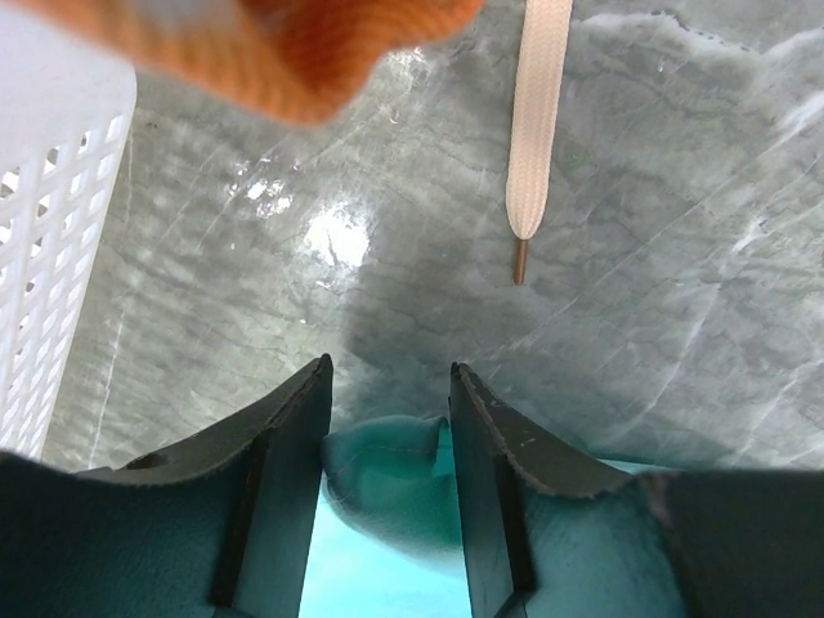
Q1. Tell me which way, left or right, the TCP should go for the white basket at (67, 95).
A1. left

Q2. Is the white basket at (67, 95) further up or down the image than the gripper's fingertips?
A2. up

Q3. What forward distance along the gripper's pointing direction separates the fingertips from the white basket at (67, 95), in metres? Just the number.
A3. 0.013

